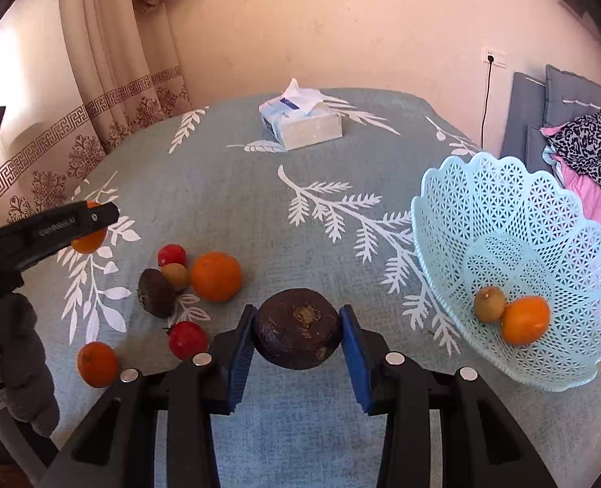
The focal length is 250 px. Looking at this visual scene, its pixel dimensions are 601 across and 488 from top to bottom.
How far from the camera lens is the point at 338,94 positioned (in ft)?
1.497

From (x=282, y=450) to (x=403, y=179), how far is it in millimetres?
280

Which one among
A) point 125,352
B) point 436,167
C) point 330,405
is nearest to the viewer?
point 330,405

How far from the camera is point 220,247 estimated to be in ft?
0.741

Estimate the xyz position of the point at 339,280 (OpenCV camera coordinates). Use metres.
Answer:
(0.030, 0.028, 0.188)

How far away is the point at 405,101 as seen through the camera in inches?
16.56

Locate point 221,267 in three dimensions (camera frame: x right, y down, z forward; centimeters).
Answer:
(-5.7, 1.7, 17.5)

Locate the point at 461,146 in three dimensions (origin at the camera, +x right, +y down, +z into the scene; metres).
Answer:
(0.247, -0.150, 0.305)

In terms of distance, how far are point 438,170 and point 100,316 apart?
0.342 metres

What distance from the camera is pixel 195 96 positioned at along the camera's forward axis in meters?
0.949

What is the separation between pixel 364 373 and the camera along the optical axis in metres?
0.072

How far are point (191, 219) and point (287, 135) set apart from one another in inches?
6.61

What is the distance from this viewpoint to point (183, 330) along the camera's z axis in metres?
0.147

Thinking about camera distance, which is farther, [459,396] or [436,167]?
[436,167]

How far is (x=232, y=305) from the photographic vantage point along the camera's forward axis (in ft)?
0.601

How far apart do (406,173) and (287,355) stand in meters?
0.256

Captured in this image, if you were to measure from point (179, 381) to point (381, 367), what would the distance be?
0.065m

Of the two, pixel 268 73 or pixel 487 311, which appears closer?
pixel 487 311

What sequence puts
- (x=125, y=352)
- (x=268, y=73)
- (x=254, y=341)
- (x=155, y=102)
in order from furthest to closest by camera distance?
1. (x=268, y=73)
2. (x=155, y=102)
3. (x=125, y=352)
4. (x=254, y=341)

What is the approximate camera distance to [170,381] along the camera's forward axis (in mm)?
61

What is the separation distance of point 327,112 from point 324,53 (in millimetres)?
821

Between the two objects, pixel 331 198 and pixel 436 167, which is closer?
pixel 331 198

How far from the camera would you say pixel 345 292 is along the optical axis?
18.0 centimetres
